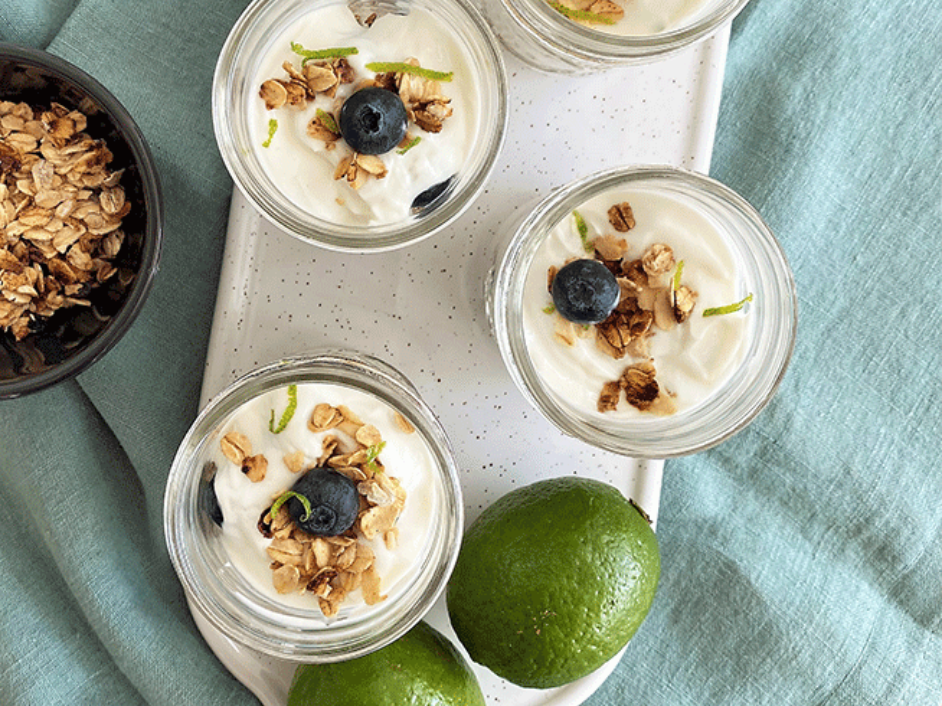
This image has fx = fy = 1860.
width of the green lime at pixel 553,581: 0.054 metres.
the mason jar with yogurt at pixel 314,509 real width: 0.076 metres.
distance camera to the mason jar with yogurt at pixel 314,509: 0.429 metres.
